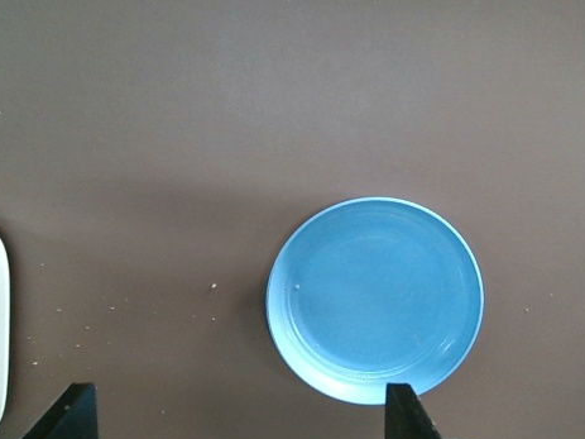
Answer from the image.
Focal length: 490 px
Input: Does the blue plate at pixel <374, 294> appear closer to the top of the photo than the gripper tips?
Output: yes
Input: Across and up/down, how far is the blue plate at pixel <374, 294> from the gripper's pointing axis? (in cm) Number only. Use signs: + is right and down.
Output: 10.6, 4.7
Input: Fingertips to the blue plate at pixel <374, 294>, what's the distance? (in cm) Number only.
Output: 32.2
